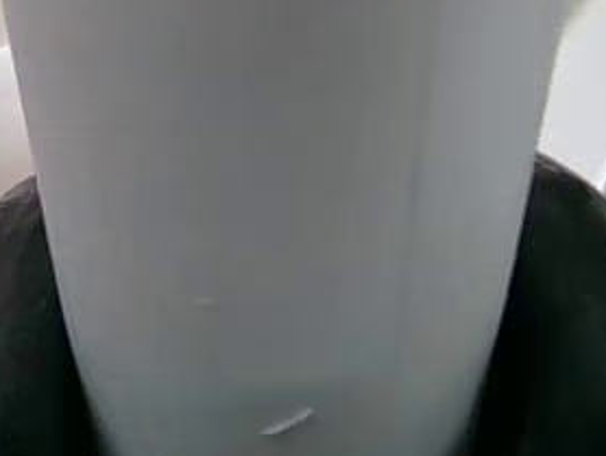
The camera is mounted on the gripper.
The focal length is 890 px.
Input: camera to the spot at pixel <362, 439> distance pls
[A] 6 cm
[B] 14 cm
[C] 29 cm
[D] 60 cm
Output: [A] 6 cm
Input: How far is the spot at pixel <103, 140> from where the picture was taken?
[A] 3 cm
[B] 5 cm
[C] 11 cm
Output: [B] 5 cm
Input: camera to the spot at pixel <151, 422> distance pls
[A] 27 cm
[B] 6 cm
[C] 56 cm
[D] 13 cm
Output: [B] 6 cm
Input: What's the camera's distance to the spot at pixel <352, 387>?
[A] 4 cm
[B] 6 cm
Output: [B] 6 cm
